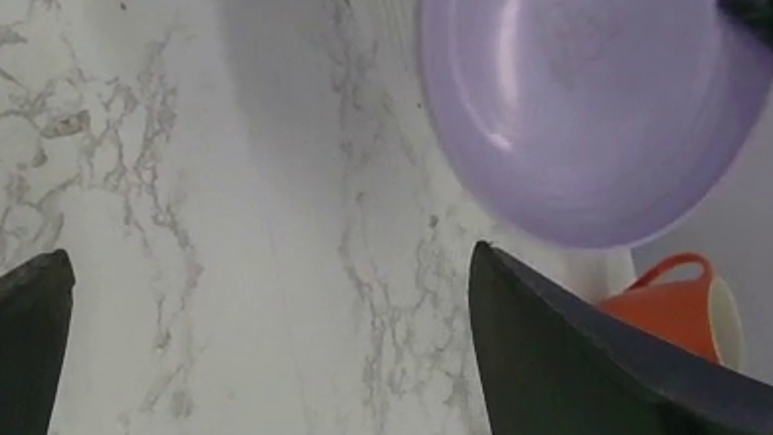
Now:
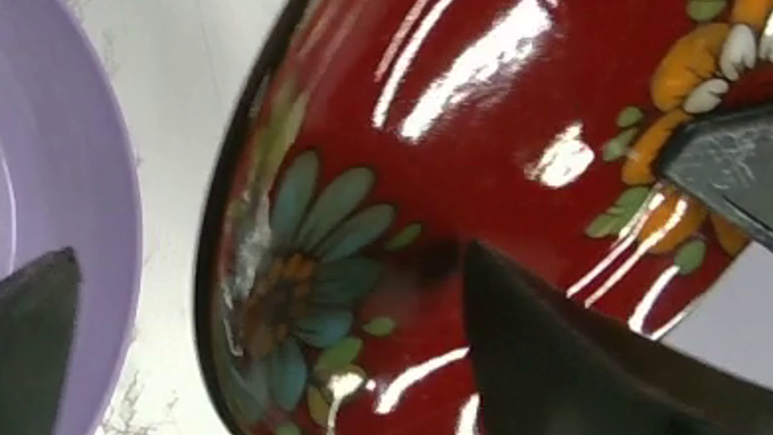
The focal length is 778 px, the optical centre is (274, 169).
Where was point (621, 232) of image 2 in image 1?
hidden
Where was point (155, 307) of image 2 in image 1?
[209, 388]
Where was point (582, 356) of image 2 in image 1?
on the gripper
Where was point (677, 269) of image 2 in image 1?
moved
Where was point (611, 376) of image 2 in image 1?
on the gripper
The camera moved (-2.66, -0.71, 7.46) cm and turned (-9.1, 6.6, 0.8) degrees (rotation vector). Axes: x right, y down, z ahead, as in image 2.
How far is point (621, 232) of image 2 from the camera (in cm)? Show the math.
Same point in image 1: hidden, so can't triangulate
Depth by eye: about 17.4 cm
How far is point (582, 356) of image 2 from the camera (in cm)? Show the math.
Same point in image 1: it moves with the camera, so can't triangulate
Depth by eye: about 9.0 cm
